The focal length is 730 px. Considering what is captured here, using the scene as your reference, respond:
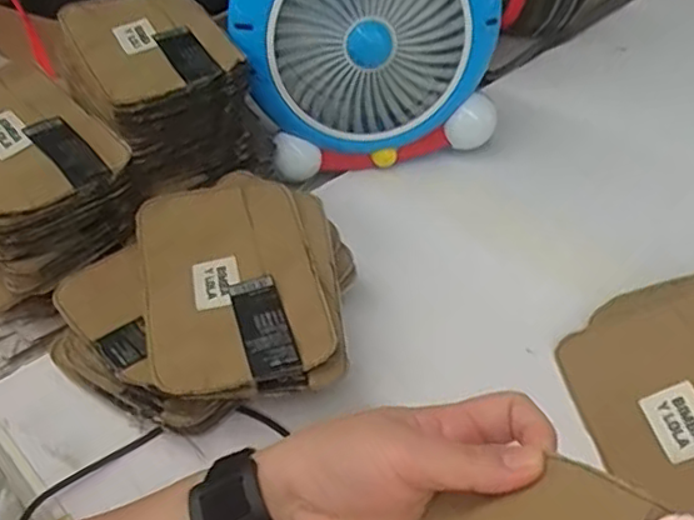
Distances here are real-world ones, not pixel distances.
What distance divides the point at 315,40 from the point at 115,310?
31.7cm

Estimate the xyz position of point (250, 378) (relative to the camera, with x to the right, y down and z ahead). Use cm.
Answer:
(-6.4, 7.9, 48.2)

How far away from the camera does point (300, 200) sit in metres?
0.603

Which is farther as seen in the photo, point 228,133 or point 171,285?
point 228,133

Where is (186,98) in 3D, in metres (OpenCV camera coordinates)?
(-0.136, -0.137, 0.612)

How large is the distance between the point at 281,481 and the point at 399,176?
0.471 meters

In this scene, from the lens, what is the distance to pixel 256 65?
66.9 centimetres

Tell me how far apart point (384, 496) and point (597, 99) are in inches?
25.42

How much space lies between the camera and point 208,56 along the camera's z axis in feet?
2.065

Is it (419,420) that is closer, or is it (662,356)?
(419,420)

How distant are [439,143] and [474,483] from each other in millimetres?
479

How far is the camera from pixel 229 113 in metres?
0.662

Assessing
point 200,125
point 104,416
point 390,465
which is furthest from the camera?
point 200,125

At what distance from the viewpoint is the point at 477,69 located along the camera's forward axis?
0.716m

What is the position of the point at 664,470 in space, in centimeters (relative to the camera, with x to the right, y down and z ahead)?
(20.1, 13.4, 48.3)

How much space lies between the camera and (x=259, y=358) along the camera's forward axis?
0.494 metres

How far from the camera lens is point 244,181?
626 mm

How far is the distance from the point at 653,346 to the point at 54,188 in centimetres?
45.5

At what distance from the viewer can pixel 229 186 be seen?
0.618 metres

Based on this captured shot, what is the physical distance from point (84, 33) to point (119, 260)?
0.236 meters

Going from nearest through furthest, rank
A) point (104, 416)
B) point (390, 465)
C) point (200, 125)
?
point (390, 465), point (104, 416), point (200, 125)

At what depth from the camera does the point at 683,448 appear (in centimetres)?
48.6
